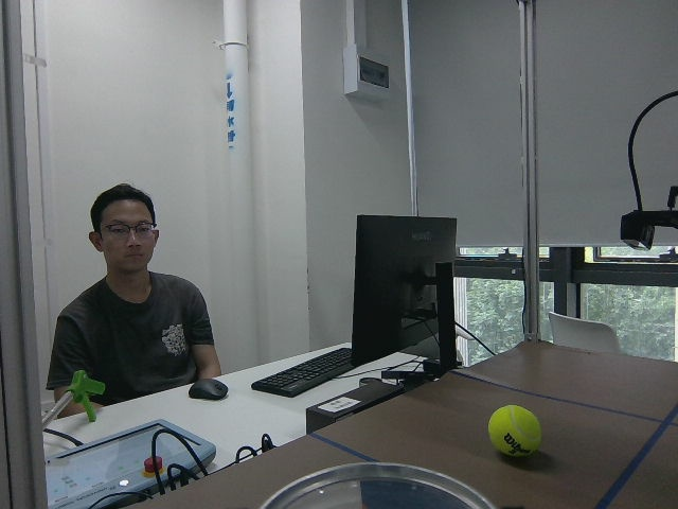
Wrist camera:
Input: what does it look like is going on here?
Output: a man seems to be sitting at a computer, maybe running a robot test with a tennis ball.
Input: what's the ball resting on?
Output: a brown tabletop with blue lines
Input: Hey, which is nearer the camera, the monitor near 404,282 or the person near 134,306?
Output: The monitor, by the look of it.
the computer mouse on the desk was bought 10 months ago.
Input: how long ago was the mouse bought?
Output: it was bought 10 months ago.
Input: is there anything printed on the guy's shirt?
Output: yes, there's a light-coloured patterned patch on the chest.
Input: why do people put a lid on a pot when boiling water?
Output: it keeps the heat in so the water boils faster.
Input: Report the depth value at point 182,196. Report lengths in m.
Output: Close to 2.71 meters.
